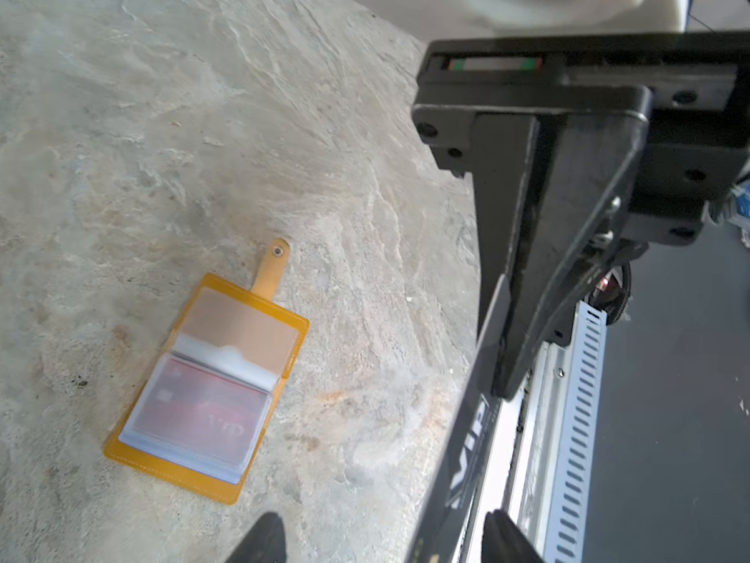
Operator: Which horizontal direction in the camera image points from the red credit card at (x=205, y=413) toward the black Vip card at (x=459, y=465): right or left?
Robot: Right.
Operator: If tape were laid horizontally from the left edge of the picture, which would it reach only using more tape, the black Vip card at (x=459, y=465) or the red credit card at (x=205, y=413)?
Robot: The black Vip card.
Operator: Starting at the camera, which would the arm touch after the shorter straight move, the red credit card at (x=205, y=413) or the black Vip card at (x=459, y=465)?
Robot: The black Vip card.
